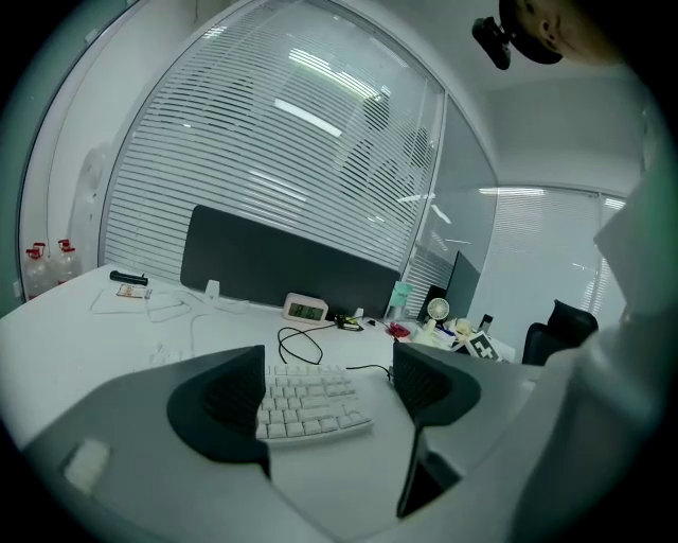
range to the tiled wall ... not in this picture
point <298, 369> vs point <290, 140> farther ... point <290, 140>
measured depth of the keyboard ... 21.4 centimeters
